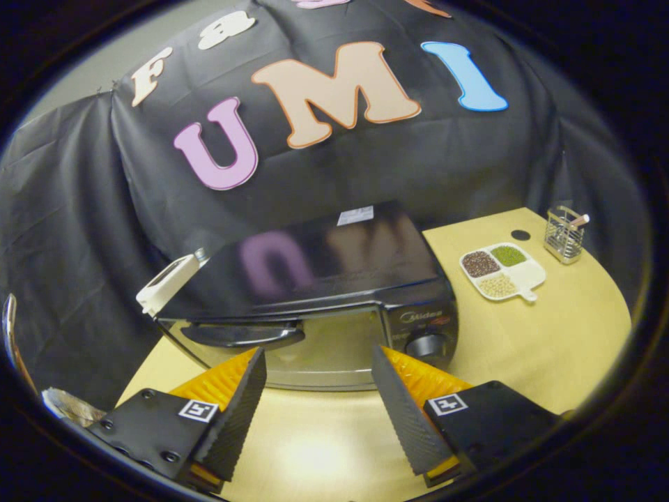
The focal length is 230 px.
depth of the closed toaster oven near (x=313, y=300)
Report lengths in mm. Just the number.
161
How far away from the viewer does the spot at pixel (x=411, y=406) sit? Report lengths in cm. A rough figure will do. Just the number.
7
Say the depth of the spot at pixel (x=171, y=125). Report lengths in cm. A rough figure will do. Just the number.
49
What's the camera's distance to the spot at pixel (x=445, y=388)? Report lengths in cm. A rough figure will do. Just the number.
8
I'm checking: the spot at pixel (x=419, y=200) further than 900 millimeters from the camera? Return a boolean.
False
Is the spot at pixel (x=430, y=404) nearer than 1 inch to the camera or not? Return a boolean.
False
